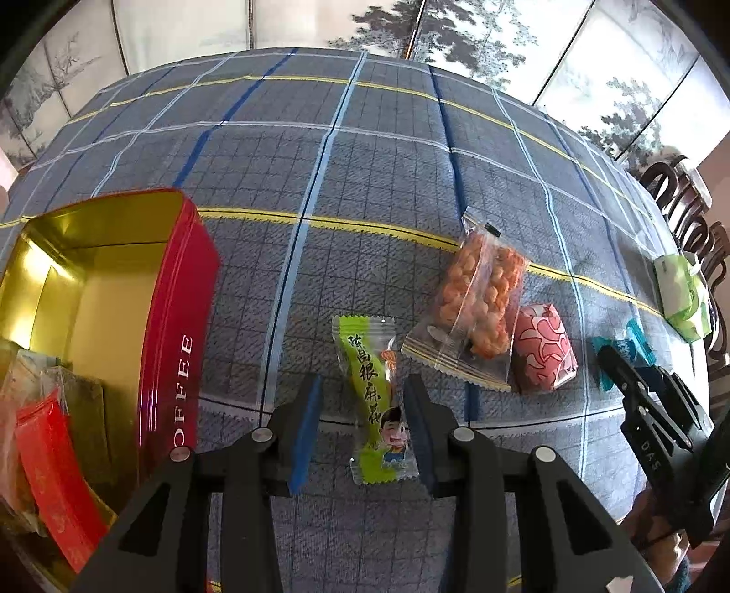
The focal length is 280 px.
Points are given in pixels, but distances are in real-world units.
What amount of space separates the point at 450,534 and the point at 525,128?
429mm

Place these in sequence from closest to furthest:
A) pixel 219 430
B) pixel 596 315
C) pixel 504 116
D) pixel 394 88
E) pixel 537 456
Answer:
pixel 537 456 → pixel 219 430 → pixel 596 315 → pixel 394 88 → pixel 504 116

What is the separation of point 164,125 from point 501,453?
1.144ft

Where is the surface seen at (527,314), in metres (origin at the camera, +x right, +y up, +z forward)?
(0.089, -0.002, 0.134)

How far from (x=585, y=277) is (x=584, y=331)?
5.4cm

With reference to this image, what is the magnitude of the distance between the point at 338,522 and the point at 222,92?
38.1cm

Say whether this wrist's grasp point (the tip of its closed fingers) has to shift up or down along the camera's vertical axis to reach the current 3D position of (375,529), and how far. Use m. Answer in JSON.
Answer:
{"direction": "down", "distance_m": 0.070}

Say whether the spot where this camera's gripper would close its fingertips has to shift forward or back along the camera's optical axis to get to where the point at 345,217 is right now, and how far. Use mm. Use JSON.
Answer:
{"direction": "forward", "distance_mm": 33}

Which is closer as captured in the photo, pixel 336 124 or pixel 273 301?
pixel 273 301

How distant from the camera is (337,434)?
120 mm

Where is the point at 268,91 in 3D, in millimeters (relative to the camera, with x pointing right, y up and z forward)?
(-99, 226, 214)

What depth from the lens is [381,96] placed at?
23.2 cm

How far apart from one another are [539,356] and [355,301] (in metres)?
0.10

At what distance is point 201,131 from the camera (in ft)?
0.59

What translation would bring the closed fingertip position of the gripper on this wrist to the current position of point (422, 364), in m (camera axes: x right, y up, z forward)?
(0.030, 0.008, 0.007)

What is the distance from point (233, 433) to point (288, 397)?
3.2cm

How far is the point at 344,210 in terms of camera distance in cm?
16.5

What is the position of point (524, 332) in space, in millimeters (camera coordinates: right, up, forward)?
(86, -12, 133)

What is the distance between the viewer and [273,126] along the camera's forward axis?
19.0 cm

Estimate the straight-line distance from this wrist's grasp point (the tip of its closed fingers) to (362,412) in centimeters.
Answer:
2.2

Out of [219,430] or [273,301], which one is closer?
[219,430]

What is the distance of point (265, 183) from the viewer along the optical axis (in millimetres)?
165

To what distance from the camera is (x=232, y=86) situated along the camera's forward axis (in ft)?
0.71

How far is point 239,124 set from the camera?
0.19 m

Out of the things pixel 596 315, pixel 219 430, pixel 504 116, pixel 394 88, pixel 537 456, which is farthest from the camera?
pixel 504 116

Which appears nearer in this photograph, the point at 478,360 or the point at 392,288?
the point at 478,360

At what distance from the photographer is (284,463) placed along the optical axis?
67 millimetres
